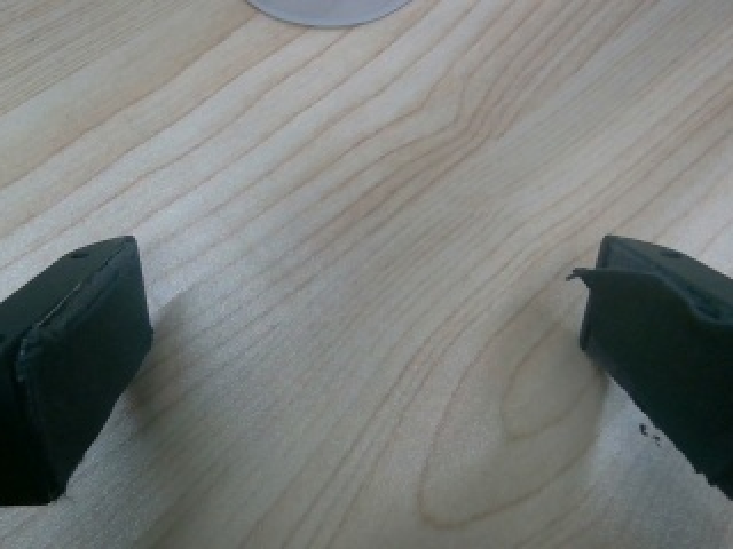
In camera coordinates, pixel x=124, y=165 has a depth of 0.11 m.
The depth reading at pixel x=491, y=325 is 0.11 m.
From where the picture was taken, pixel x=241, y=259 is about 0.11 m away.
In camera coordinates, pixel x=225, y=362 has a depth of 0.10 m.
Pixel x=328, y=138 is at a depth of 0.12 m.
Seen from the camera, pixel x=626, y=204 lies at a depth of 0.12 m.
